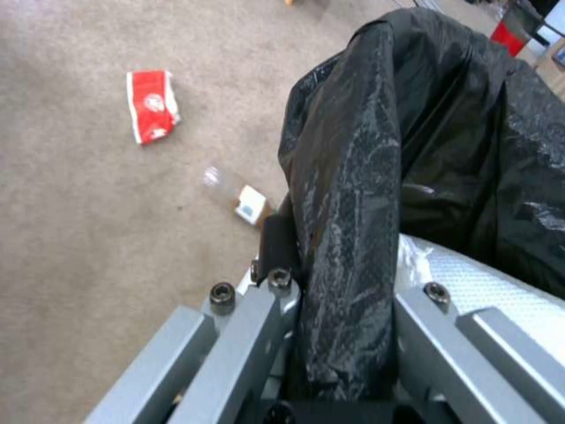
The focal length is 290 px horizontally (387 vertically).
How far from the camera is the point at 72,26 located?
67.9cm

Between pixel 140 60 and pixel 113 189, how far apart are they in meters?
0.311

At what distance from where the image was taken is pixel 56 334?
0.407m

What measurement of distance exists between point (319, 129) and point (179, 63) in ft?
2.493

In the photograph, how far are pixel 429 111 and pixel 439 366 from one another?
131 millimetres

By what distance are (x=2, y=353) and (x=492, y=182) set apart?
1.855 ft

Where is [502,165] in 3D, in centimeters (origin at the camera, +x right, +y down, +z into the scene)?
(13.6, -2.1, 17.5)

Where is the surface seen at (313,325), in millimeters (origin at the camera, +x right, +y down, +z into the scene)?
(10, 27, 90)

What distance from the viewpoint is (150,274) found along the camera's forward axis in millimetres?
492

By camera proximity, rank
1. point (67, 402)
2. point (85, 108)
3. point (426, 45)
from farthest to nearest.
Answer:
point (85, 108), point (67, 402), point (426, 45)

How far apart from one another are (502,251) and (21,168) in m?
0.674

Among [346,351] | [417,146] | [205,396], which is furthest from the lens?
[417,146]

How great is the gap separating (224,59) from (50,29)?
41.1 cm

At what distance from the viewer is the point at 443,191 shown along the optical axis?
189 mm

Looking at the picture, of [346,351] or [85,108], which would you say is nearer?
[346,351]

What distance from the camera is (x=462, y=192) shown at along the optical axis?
0.615 ft

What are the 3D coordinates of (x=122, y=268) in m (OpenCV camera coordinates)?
(-0.270, 0.071, 0.480)

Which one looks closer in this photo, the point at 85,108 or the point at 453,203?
the point at 453,203

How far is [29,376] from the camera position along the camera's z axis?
0.377 m

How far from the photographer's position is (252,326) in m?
0.081

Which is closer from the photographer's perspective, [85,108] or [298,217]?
[298,217]

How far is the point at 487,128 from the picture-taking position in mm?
173

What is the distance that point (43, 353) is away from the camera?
0.392 meters
